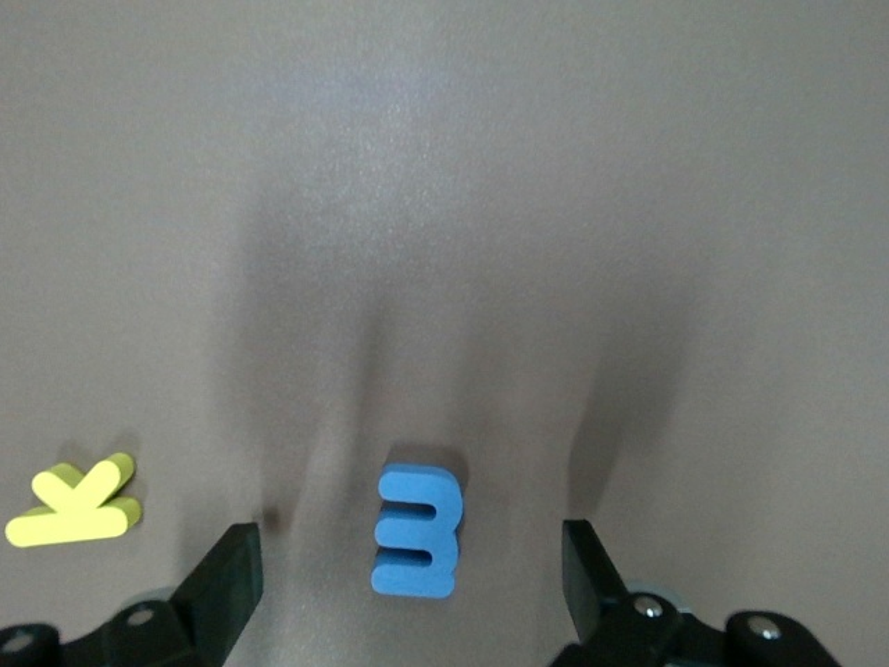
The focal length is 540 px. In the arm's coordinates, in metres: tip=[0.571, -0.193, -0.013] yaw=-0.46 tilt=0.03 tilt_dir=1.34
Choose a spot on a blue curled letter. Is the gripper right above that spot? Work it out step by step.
Blue curled letter: pixel (414, 566)
Going straight down, the gripper lands at: (412, 531)
Offset right in the image ≈ 0.002 m
Offset up in the image ≈ -0.004 m
Image right, in the arm's axes = (cos(yaw), sin(yaw)) = (cos(-0.46), sin(-0.46)) = (0.896, -0.444)
Image up, in the arm's axes = (-sin(yaw), cos(yaw)) = (0.444, 0.896)
Move = offset right × image right + offset up × image up = 0.002 × (0.896, -0.444) + (-0.004) × (0.444, 0.896) = (0.000, -0.004) m
Goal = tip + move = (0.571, -0.193) + (0.000, -0.004) = (0.571, -0.197) m
Length of the move = √(0.000² + (-0.004)²) = 0.004 m
Lined up (within 0.02 m)? 0.004 < 0.02, so yes
